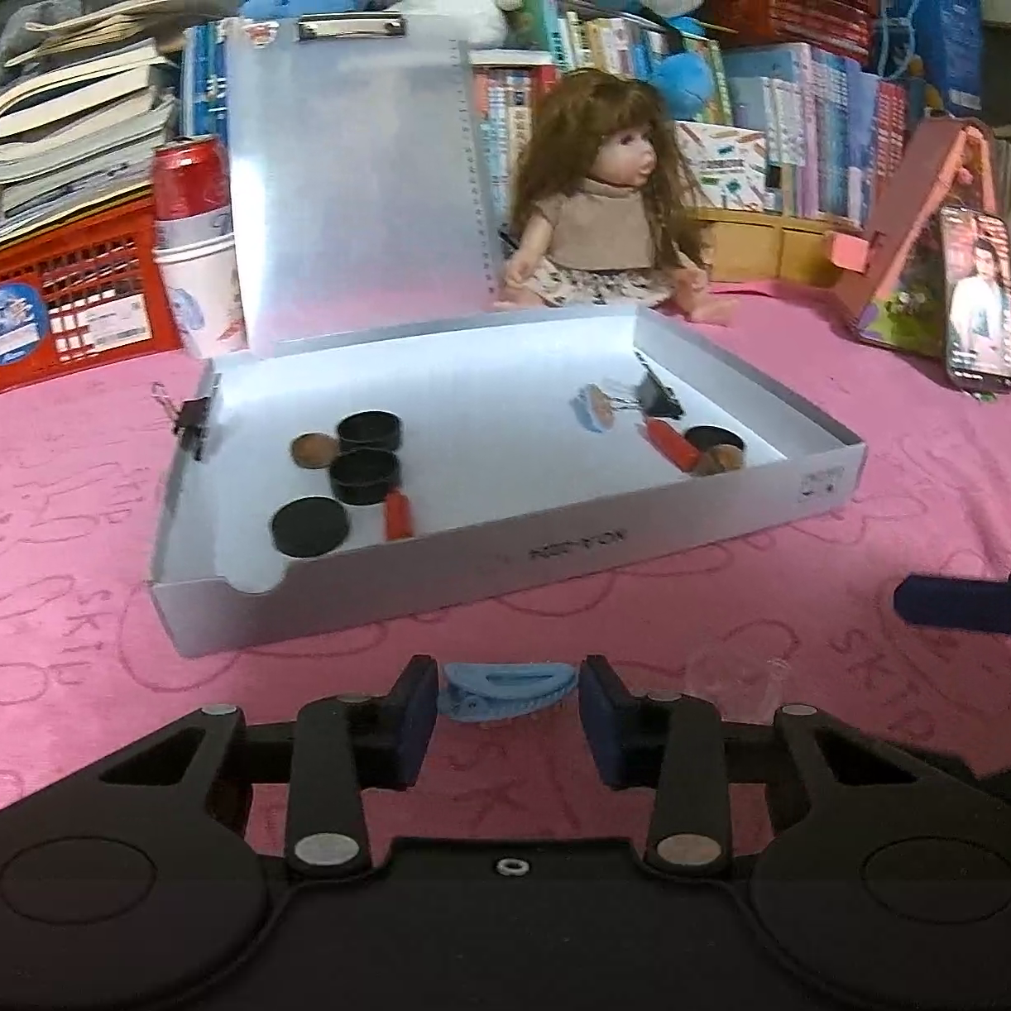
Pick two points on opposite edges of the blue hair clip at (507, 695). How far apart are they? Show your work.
Real size ≈ 1.5 cm
Edges: (507, 664), (508, 719)
Apparent size = √((508 - 507)² + (719 - 664)²) = 55 px
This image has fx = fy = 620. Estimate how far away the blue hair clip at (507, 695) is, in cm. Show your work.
Depth = focal length × real size / apparent size = 620 × 1.5 / 55 = 16.9 cm
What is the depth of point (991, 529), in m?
0.26
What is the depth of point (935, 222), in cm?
40.9
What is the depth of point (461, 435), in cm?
31.9
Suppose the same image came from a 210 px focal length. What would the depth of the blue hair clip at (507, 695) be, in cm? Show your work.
Depth = focal length × real size / apparent size = 210 × 1.5 / 55 = 5.7 cm
